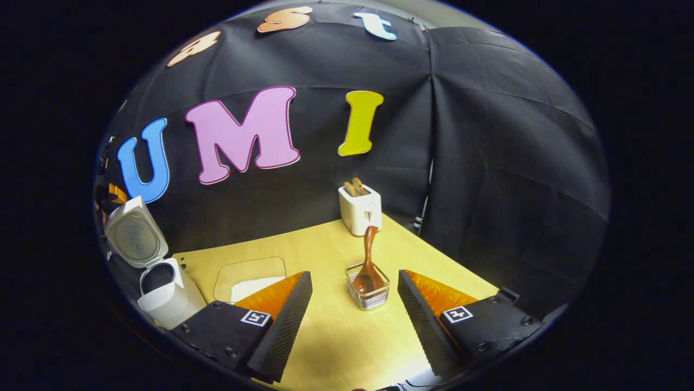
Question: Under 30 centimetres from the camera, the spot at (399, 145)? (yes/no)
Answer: no

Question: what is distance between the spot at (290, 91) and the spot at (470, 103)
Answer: 68.5 centimetres

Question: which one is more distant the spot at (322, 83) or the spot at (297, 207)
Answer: the spot at (297, 207)

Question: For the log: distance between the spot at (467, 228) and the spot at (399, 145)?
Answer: 51.9 centimetres

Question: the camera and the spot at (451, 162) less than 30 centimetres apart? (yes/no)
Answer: no

